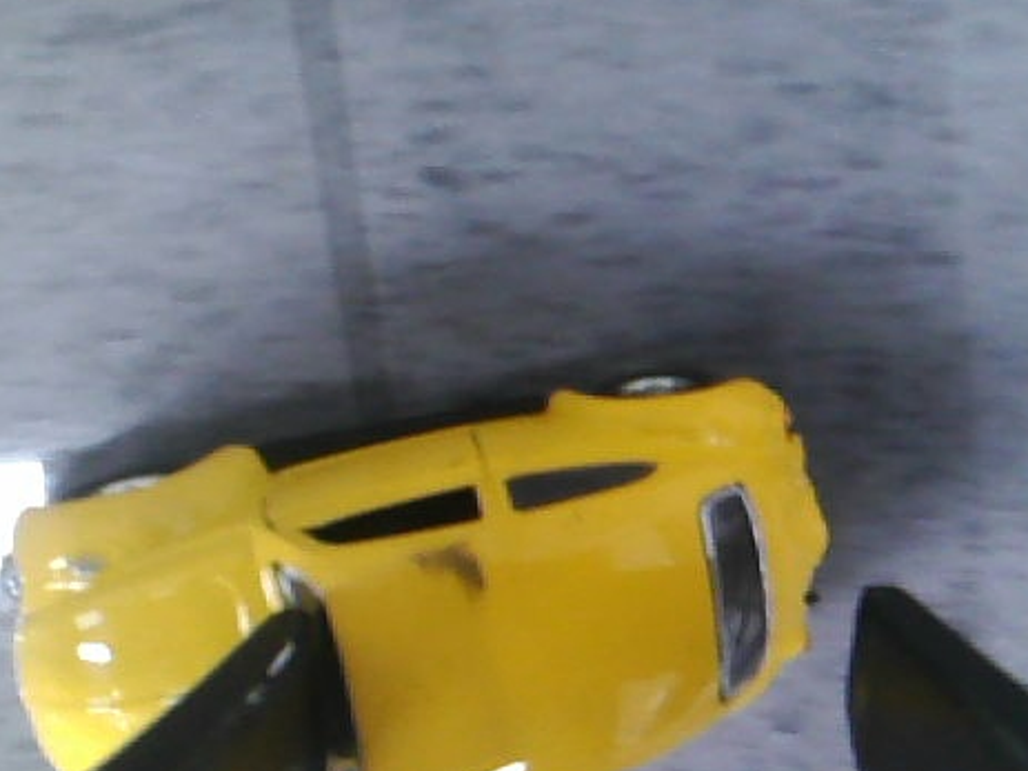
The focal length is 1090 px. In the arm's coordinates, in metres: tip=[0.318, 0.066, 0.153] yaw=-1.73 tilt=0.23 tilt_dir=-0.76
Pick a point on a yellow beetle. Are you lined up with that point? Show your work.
Yellow beetle: pixel (431, 598)
Spot straight below the gripper: (607, 685)
Gap right in the image ≈ -0.018 m
Gap up in the image ≈ 0.011 m
Image right, in the arm's axes = (cos(yaw), sin(yaw)) = (cos(-1.73), sin(-1.73)) = (-0.159, -0.987)
Image up, in the arm's axes = (-sin(yaw), cos(yaw)) = (0.987, -0.159)
Move = gap right * image right + gap up * image up = -0.018 * (-0.159, -0.987) + 0.011 * (0.987, -0.159) = (0.014, 0.016) m
Goal = tip + move = (0.318, 0.066) + (0.014, 0.016) = (0.332, 0.082) m
Distance to move = sqrt(0.014^2 + 0.016^2) = 0.021 m
Lined up (within 0.02 m)? 0.021 >= 0.02, so no
